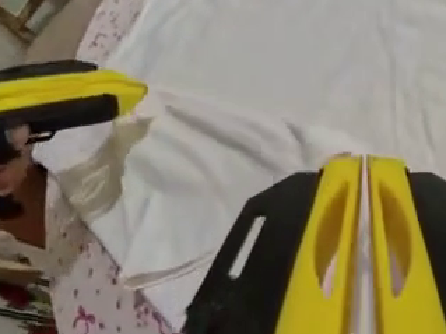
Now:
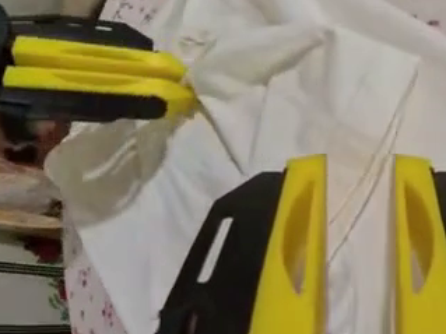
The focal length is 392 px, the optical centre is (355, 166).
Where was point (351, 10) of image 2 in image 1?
out of view
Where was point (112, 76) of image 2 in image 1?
moved
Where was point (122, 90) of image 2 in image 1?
moved
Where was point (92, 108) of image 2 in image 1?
moved
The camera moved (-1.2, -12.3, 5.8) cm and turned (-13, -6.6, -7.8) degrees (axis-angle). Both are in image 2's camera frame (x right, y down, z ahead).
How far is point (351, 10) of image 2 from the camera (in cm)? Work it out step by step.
In image 1: out of view, so can't triangulate
Depth by eye ≈ 20.3 cm
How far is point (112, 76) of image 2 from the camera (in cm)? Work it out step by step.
In image 1: it moved, so can't triangulate
Depth by eye ≈ 17.2 cm
